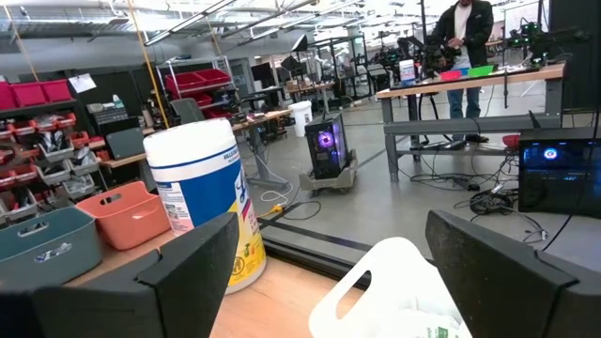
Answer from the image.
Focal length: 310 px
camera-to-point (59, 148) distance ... 5.3ft.
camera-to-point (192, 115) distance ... 8.9ft.
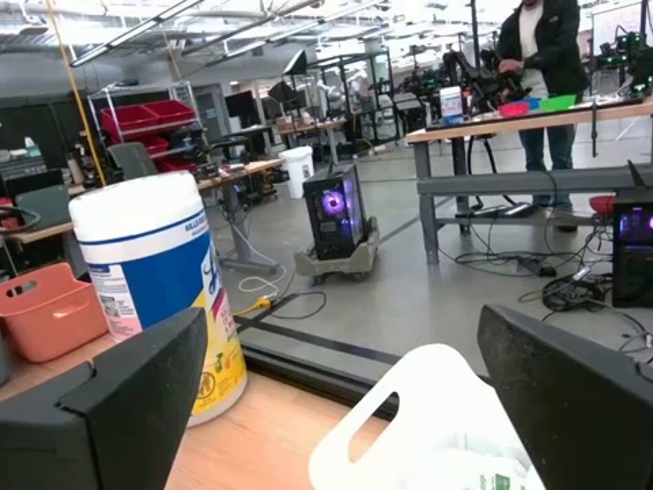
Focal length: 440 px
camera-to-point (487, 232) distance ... 8.8ft.
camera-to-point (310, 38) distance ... 14.6ft.
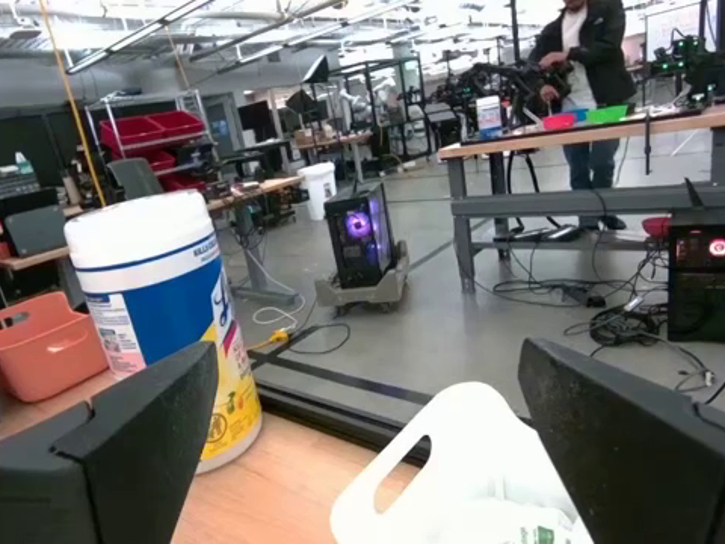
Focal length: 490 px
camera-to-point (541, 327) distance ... 6.6ft.
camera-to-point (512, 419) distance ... 1.0ft.
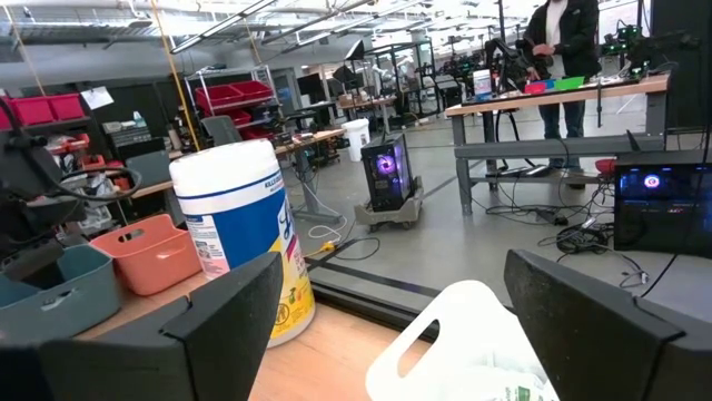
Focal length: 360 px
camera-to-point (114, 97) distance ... 10.1ft.
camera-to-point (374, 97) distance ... 13.9ft.
